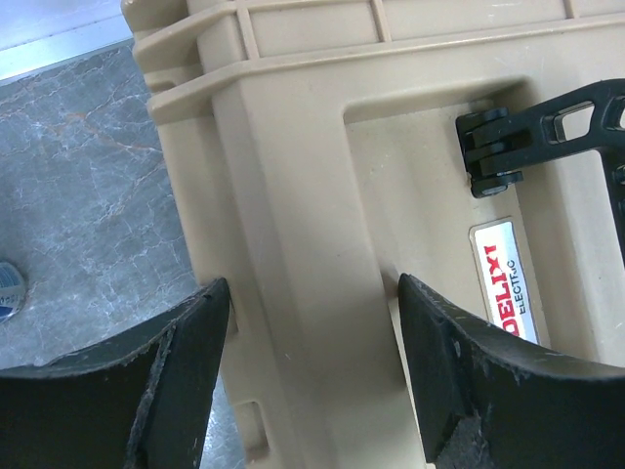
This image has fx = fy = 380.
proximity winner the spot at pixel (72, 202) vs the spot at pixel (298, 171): the spot at pixel (298, 171)
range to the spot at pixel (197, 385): 0.108 meters
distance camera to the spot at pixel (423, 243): 0.180 meters
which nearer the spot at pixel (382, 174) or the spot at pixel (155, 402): the spot at pixel (155, 402)
